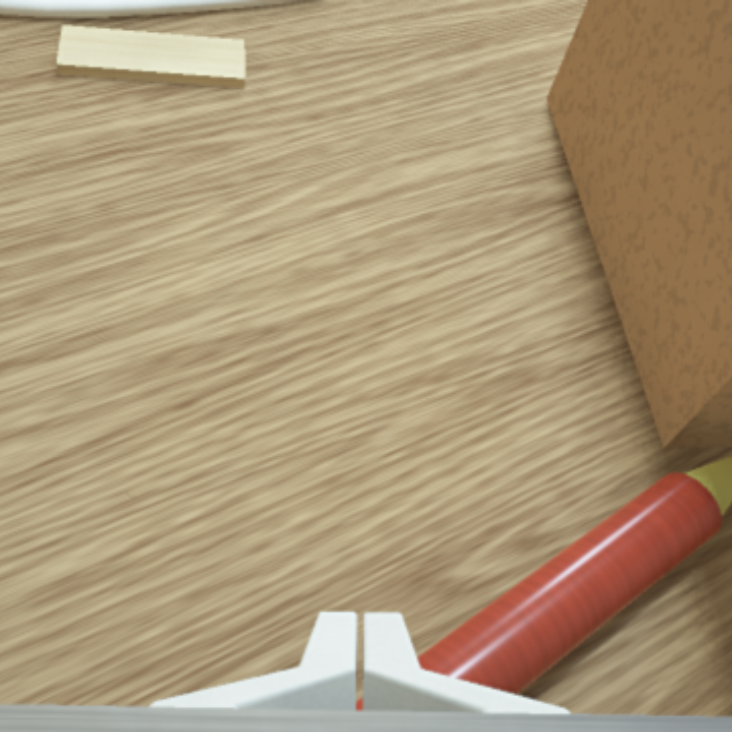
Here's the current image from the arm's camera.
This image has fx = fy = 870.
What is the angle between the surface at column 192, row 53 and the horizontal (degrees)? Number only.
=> 0
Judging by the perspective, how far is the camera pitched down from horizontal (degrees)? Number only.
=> 54
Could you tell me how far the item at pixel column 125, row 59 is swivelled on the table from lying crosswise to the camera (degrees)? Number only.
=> 6
